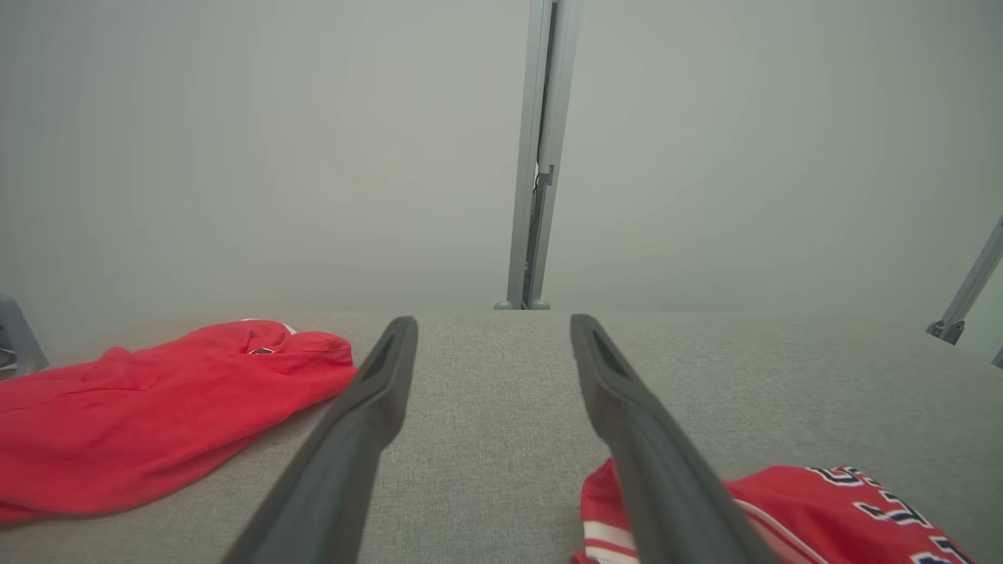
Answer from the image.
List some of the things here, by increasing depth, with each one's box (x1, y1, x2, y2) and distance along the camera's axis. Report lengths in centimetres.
red jersey: [572, 459, 973, 564]; 18.3 cm
red jersey: [0, 320, 357, 522]; 21.4 cm
metal frame post: [494, 0, 552, 309]; 56.5 cm

